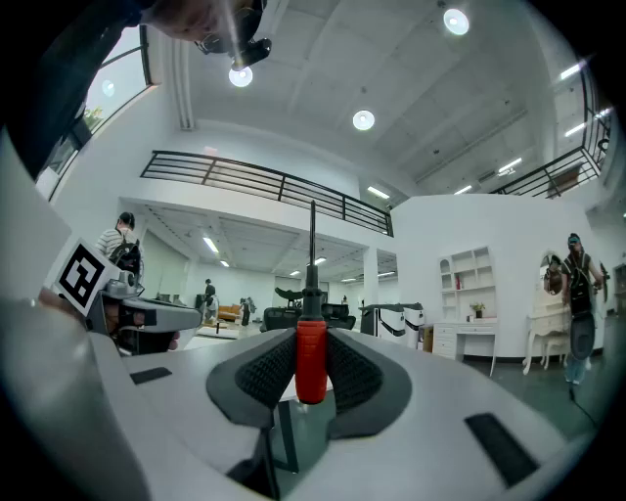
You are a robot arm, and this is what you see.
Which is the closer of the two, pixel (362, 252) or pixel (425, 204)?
pixel (425, 204)
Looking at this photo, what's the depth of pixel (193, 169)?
2.12 m
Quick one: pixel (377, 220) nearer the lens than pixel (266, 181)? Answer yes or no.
no
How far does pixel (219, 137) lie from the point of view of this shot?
2.61 m
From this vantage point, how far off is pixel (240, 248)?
4.34 m
